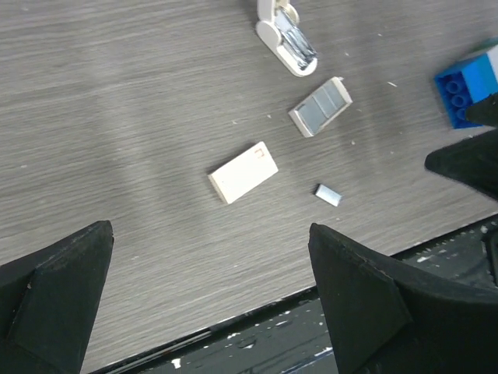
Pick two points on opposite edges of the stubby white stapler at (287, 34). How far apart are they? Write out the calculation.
True size ≈ 3.1 cm
Endpoints: (267, 45), (299, 29)
Size in the image = √((299 - 267)² + (45 - 29)²) = 36 px
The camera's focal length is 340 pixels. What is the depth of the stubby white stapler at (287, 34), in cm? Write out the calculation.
Distance from the camera = focal length × true size / size in the image = 340 × 3.1 / 36 = 29.3 cm
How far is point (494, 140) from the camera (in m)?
0.204
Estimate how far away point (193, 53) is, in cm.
28.7
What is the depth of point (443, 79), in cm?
35.4
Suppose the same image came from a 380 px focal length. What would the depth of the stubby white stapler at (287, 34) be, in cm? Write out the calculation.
Distance from the camera = focal length × true size / size in the image = 380 × 3.1 / 36 = 32.7 cm
